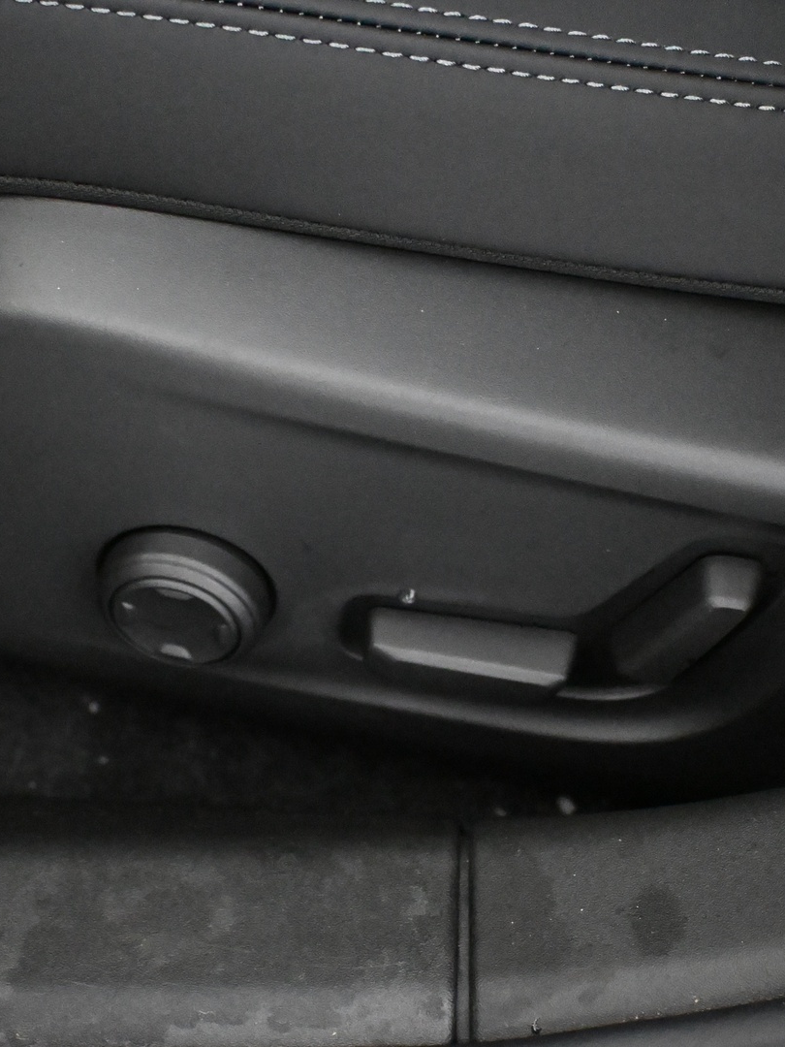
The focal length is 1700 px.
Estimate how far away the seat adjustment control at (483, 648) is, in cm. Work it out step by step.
Edge pixels: (366, 641), (571, 667)
True size: about 6.2 cm
Apparent size = sqrt((571 - 366)^2 + (667 - 641)^2) = 207 px
Distance = focal length * true size / apparent size = 1700 * 6.2 / 207 = 50.9 cm
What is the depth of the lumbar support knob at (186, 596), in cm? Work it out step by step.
Edge pixels: (102, 596), (271, 596)
True size: about 4.9 cm
Apparent size = 271 - 102 = 169 px
Distance = focal length * true size / apparent size = 1700 * 4.9 / 169 = 49.3 cm
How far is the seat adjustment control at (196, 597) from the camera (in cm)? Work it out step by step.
Edge pixels: (102, 597), (271, 597)
True size: about 4.9 cm
Apparent size = 271 - 102 = 169 px
Distance = focal length * true size / apparent size = 1700 * 4.9 / 169 = 49.3 cm
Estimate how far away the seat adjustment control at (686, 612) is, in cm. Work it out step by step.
Edge pixels: (617, 674), (756, 561)
True size: about 5.1 cm
Apparent size = sqrt((756 - 617)^2 + (674 - 561)^2) = 179 px
Distance = focal length * true size / apparent size = 1700 * 5.1 / 179 = 48.4 cm
